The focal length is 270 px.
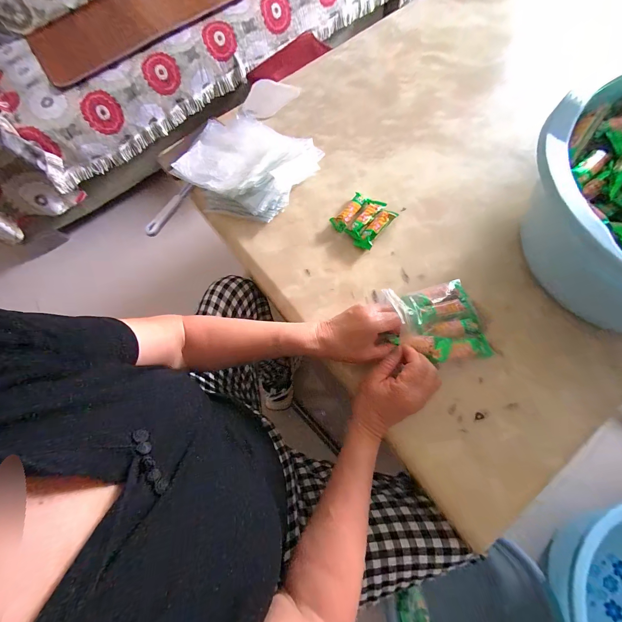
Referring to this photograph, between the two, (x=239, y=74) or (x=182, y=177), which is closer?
(x=182, y=177)

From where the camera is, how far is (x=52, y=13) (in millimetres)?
828

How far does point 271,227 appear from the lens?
0.493 m

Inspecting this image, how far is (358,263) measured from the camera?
46.0cm

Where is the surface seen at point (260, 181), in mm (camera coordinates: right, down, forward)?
(-86, -222, 461)

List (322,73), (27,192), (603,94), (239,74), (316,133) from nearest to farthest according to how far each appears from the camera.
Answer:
(603,94)
(316,133)
(322,73)
(27,192)
(239,74)

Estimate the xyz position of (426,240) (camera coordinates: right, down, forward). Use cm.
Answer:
(19.9, -12.2, 46.5)

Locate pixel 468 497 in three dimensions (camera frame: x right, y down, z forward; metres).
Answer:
(0.199, 0.236, 0.342)

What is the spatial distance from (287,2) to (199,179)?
953mm

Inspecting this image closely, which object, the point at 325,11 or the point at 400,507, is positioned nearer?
the point at 400,507

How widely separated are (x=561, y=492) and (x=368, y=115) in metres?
1.111

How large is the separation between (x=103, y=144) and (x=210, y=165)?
0.671 meters

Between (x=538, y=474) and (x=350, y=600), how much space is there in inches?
10.57

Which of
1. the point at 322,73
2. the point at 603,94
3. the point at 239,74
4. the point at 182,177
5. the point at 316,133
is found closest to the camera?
the point at 603,94

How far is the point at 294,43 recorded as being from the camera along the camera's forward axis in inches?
40.30

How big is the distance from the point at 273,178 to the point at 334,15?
3.690ft

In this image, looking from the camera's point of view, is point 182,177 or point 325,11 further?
point 325,11

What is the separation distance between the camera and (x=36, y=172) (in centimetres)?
84.4

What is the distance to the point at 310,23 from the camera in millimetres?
1026

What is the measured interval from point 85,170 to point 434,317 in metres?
1.213

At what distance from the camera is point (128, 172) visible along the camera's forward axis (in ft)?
3.283

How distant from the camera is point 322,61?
25.38 inches

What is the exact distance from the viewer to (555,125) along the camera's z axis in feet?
1.020
